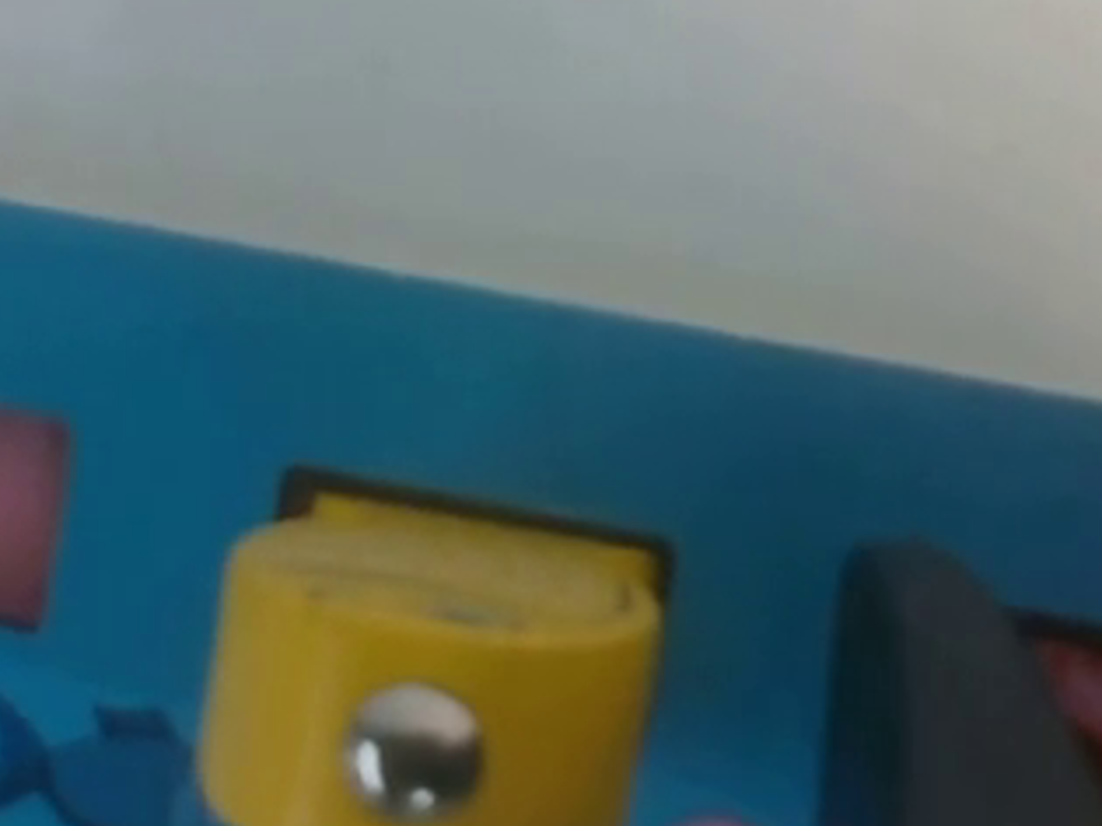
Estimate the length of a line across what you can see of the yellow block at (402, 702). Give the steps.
Real span ≈ 2.1 cm
Edge pixels: (210, 672), (639, 740)
Span in pixels = √((639 − 210)² + (740 − 672)²) = 434 px
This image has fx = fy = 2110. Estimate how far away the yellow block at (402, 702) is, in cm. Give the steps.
Depth = focal length × real span ÷ span in pixels = 2110 × 2.1 ÷ 434 = 10.2 cm
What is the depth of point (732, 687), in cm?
12.0
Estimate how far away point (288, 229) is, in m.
0.14
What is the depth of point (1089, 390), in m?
0.14
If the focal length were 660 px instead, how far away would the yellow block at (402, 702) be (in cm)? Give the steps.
Depth = focal length × real span ÷ span in pixels = 660 × 2.1 ÷ 434 = 3.2 cm
